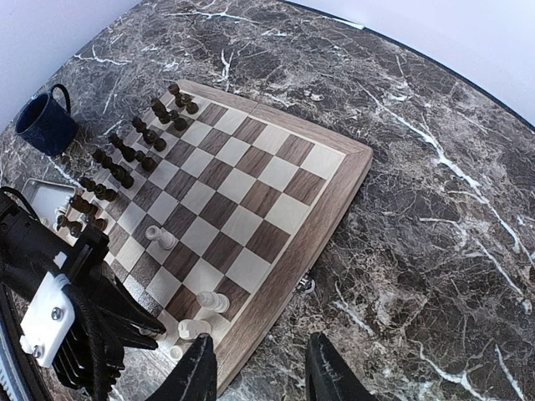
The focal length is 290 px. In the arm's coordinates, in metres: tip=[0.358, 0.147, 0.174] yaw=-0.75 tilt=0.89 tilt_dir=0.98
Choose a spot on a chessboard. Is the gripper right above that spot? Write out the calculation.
Chessboard: pixel (253, 187)
Spot straight below the gripper: (295, 333)
Gap right in the picture ≈ -0.033 m
Gap up in the picture ≈ 0.136 m
Picture right, in the arm's axes = (cos(yaw), sin(yaw)) = (cos(-0.75), sin(-0.75)) = (0.732, -0.682)
Picture up, in the arm's axes = (-sin(yaw), cos(yaw)) = (0.682, 0.732)
Move = gap right · picture right + gap up · picture up = -0.033 · (0.732, -0.682) + 0.136 · (0.682, 0.732) = (0.069, 0.122) m
New position = tip + move = (0.358, 0.147) + (0.069, 0.122) = (0.427, 0.269) m
Length of the move = √(0.069² + 0.122²) = 0.140 m
Lined up (within 0.02 m)? 0.140 ≥ 0.02, so no
